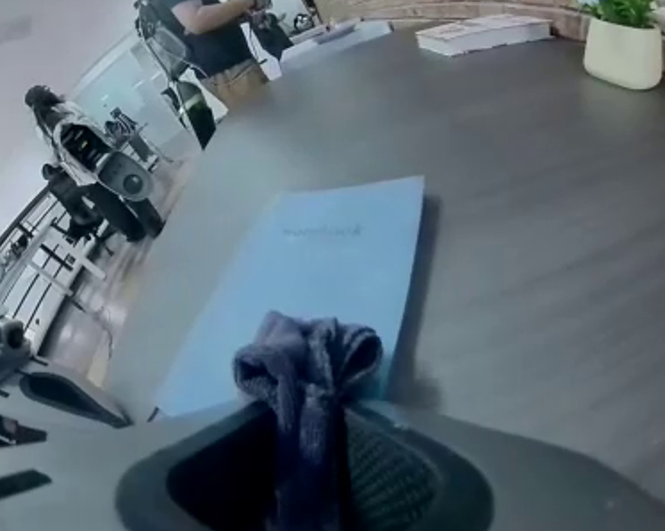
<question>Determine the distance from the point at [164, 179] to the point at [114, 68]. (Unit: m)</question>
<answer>2.30m</answer>
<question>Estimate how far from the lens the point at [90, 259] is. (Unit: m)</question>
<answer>2.41m</answer>
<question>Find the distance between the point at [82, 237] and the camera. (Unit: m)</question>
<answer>2.27m</answer>
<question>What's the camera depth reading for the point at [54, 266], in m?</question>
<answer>2.18m</answer>
